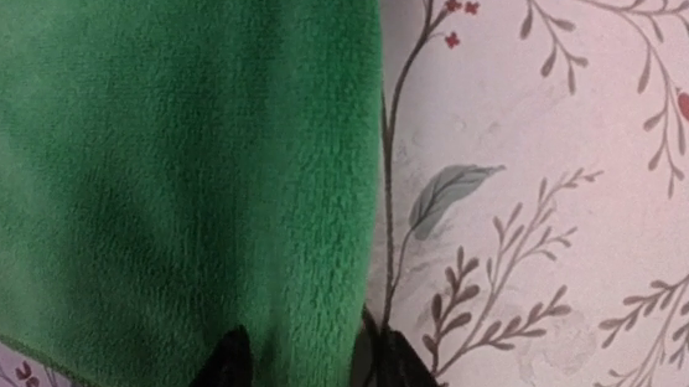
Q: Are my finger tips less than 6 cm off from the green towel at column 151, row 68? Answer in JSON.
A: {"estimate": false}
